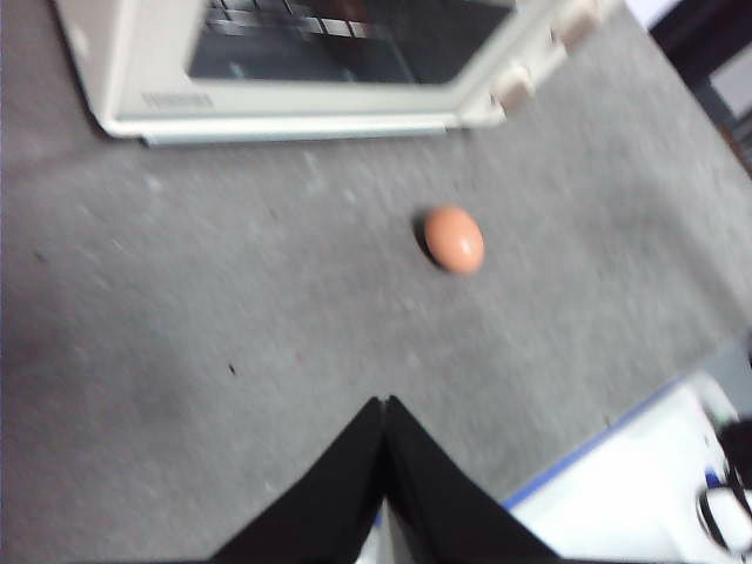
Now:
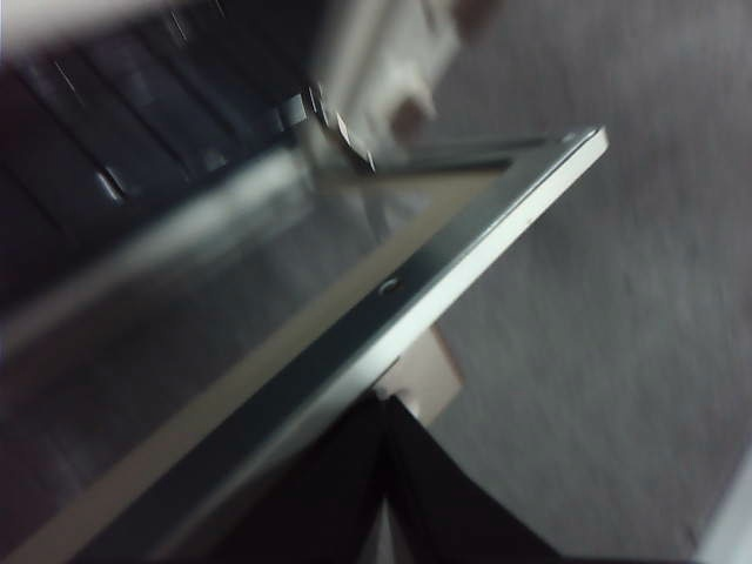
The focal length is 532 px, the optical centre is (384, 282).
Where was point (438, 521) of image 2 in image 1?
on the gripper
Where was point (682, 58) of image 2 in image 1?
[657, 181]
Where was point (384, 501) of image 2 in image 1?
on the gripper
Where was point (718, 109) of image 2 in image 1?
[674, 217]
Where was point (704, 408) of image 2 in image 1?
[628, 358]
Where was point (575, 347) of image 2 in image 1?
[557, 285]
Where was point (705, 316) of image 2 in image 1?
[640, 313]
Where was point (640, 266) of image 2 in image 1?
[606, 267]
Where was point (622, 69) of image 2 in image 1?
[619, 168]
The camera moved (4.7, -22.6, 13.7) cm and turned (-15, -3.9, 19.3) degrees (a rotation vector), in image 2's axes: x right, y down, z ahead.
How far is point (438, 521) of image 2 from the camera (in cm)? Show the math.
Same point in image 1: it moves with the camera, so can't triangulate
Depth by eye ≈ 7.2 cm
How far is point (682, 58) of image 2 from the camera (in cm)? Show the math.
Same point in image 1: (657, 181)
Lens distortion: small
With the camera's turn undone = (657, 181) rotated by (15, 3.9, -19.3) degrees = (657, -89)
Parallax in y = -89 - 58 = -147 px
Pixels from centre = -89 - 282 = -371 px
Depth = (focal length × move down - pixels from centre × move ahead) / parallax = (532 × (-22.6) - (-371) × 13.7) / (-147) = (-12023.2 - (-5082.7)) / (-147) = -6940.5 / (-147) = 47.2 cm
